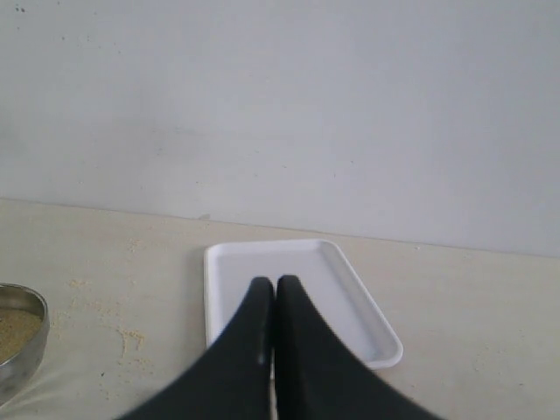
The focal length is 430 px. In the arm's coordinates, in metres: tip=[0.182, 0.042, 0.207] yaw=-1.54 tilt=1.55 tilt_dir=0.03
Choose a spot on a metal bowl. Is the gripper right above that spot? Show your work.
Metal bowl: at (16, 369)
Going straight down, the gripper lands: below the picture
Error right in the picture ≈ -0.196 m
Error up in the picture ≈ 0.164 m
Picture right, in the arm's axes = (cos(yaw), sin(yaw)) = (cos(-1.54), sin(-1.54)) = (0.031, -1.000)
Picture up, in the arm's axes = (-sin(yaw), cos(yaw)) = (1.000, 0.031)
Move = error right × picture right + error up × picture up = -0.196 × (0.031, -1.000) + 0.164 × (1.000, 0.031) = (0.158, 0.201) m
Goal = tip + move = (0.182, 0.042) + (0.158, 0.201) = (0.340, 0.243) m
Distance to move = √(0.158² + 0.201²) = 0.256 m
Lined up (within 0.02 m)? 0.256 ≥ 0.02, so no
